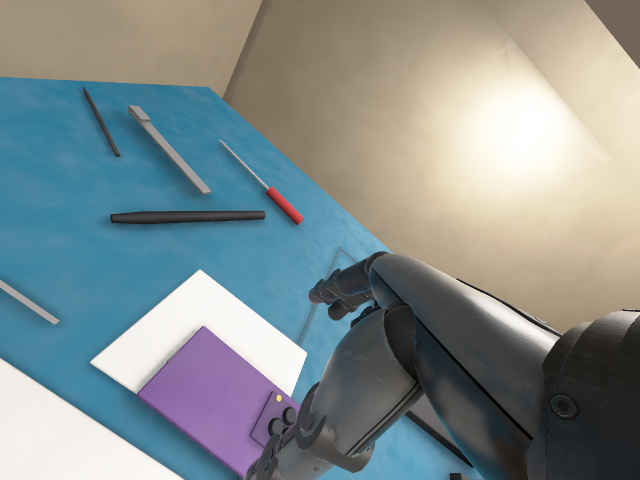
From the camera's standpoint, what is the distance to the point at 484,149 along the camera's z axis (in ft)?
5.56

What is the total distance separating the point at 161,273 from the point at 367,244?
47.0 cm

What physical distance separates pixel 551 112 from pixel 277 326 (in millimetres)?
2109

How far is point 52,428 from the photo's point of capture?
0.17 meters

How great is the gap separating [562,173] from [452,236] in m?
0.79

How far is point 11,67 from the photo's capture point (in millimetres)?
864

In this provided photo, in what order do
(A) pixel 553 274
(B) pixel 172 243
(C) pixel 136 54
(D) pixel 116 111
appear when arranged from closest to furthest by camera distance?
(B) pixel 172 243 → (D) pixel 116 111 → (C) pixel 136 54 → (A) pixel 553 274

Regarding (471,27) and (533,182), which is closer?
(471,27)

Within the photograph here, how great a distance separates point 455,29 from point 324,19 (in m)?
0.82

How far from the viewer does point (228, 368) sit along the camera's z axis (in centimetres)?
24.9

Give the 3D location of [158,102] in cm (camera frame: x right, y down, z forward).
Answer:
(-30.6, -26.0, 45.7)

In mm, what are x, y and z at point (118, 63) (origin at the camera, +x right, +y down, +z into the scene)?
(-958, -839, 1149)

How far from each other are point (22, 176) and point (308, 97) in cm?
192.2

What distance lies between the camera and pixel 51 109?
1.033ft

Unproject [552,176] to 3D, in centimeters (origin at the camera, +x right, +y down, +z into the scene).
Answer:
(159.6, -43.6, 165.9)

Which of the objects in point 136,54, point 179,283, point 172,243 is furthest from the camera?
point 136,54

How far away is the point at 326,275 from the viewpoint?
1.475 ft

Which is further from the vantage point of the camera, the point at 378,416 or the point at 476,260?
the point at 476,260

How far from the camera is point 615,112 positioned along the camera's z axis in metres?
1.42

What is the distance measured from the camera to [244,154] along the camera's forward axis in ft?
1.74

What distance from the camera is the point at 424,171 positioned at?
73.90 inches

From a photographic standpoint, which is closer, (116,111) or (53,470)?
(53,470)

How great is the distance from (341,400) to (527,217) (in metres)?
2.35
